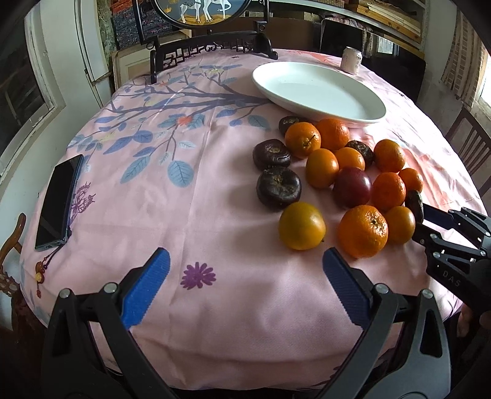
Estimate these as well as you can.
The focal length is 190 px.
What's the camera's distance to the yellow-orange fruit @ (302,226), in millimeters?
Maybe 126 millimeters.
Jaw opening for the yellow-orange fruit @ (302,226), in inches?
roughly 1.4 inches
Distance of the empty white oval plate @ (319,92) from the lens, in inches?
Maybe 12.1 inches.
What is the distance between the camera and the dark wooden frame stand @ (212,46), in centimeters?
About 44.3 centimeters from the camera.
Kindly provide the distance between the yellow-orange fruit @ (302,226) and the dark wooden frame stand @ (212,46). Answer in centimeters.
Just about 59.1 centimeters.
